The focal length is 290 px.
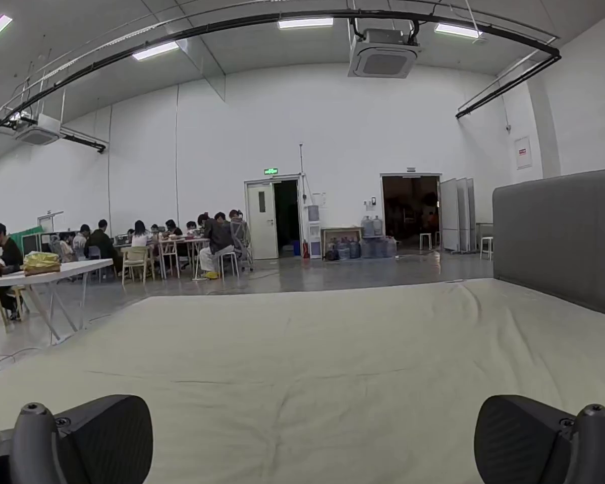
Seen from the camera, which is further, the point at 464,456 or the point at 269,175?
the point at 269,175

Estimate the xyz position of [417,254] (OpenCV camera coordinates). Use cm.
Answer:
(287.2, 29.2, 683.7)

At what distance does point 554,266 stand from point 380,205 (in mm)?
6427

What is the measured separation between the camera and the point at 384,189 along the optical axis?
7207mm

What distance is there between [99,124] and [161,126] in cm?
257.5

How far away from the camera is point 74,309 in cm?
303.3

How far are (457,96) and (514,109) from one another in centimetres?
180.4

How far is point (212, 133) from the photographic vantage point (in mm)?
7287

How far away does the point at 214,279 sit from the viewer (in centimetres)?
495.0

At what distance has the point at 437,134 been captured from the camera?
6.980 m

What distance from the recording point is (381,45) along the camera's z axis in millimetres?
3348

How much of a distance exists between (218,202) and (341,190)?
3.248 metres

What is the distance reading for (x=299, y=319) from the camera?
3.362 ft

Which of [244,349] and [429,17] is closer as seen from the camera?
[244,349]

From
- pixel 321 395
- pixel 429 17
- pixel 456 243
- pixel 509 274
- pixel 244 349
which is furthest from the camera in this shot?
pixel 456 243

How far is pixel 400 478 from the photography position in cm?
28.1

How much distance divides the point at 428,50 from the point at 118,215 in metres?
9.843

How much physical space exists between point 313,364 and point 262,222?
6918 mm

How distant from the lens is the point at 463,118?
22.597ft

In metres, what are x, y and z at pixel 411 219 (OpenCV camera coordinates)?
(3.020, -0.645, 7.603)

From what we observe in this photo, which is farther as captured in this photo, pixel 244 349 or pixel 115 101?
pixel 115 101

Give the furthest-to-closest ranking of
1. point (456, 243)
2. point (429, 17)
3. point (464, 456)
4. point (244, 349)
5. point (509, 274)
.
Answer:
1. point (456, 243)
2. point (429, 17)
3. point (509, 274)
4. point (244, 349)
5. point (464, 456)

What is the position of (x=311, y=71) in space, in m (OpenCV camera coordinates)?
(0.222, -4.690, 7.043)
